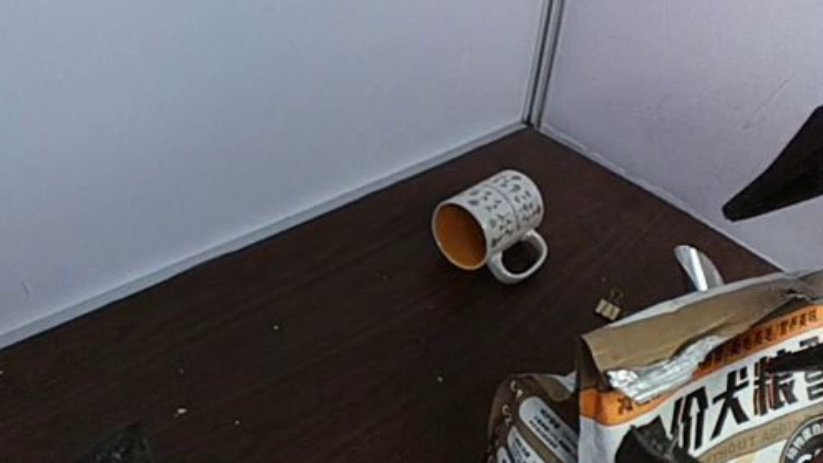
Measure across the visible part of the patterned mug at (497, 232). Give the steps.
Physical size: about 13.2 cm
Edge pixels: (448, 258), (543, 209)
Apparent size = sqrt((543 - 448)^2 + (258 - 209)^2) = 107 px
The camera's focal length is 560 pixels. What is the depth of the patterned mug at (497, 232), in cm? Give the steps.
Depth = focal length * physical size / apparent size = 560 * 13.2 / 107 = 69.1 cm
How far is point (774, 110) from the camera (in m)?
0.680
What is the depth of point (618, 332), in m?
0.235
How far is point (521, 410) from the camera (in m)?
0.296
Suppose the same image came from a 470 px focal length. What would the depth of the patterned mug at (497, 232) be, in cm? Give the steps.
Depth = focal length * physical size / apparent size = 470 * 13.2 / 107 = 58.0 cm
